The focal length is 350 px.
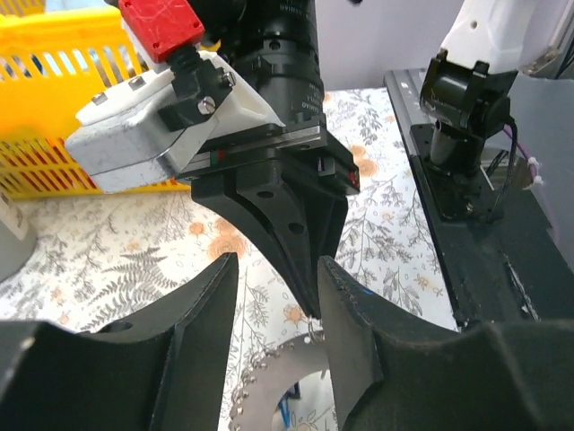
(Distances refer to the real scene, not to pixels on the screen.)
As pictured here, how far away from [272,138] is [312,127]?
1.9 centimetres

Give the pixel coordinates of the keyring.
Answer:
(273,381)

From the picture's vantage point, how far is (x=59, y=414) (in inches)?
1.41

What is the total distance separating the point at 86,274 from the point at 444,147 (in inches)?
18.01

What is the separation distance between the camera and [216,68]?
4.91 inches

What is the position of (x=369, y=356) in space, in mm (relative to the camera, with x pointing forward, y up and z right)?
(64, -25, 16)

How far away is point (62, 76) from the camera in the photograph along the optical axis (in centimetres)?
35.1

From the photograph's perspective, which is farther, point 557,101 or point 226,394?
point 557,101

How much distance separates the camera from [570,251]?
0.363 m

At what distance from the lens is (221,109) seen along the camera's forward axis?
145 mm

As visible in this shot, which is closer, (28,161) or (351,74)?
(28,161)

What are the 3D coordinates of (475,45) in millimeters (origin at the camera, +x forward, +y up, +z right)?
(338, 168, 190)

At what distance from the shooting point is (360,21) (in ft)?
2.017

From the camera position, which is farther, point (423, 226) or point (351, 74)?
point (351, 74)

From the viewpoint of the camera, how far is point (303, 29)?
0.645 feet

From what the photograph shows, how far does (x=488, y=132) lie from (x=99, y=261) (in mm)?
472

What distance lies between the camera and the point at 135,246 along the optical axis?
0.434 m

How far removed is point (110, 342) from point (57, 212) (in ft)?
1.784
